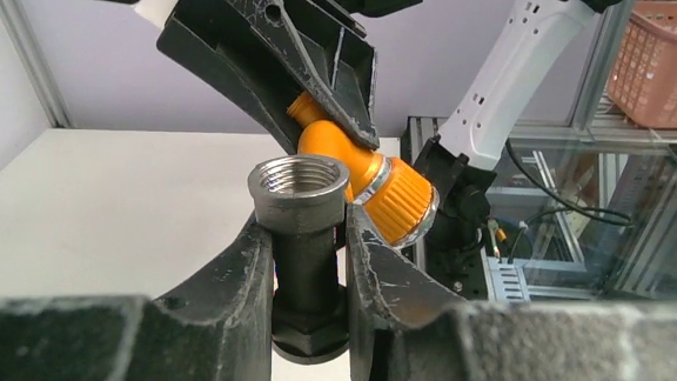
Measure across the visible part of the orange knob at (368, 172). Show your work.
Real span ≈ 8.5 cm
Edges: (296, 99), (425, 229)
Span in pixels = √((425 − 296)² + (229 − 99)²) = 183 px
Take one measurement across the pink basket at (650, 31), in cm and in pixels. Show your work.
Real span ≈ 21.6 cm
Edges: (649, 1), (649, 127)
Span in pixels = 127 − 1 = 126 px
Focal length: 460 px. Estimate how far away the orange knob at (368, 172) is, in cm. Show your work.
Depth = focal length × real span / span in pixels = 460 × 8.5 / 183 = 21.4 cm
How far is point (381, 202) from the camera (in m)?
0.204
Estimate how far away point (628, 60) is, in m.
0.774
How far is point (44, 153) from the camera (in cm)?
83.7
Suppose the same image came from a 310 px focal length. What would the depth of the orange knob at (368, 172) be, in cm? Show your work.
Depth = focal length × real span / span in pixels = 310 × 8.5 / 183 = 14.4 cm
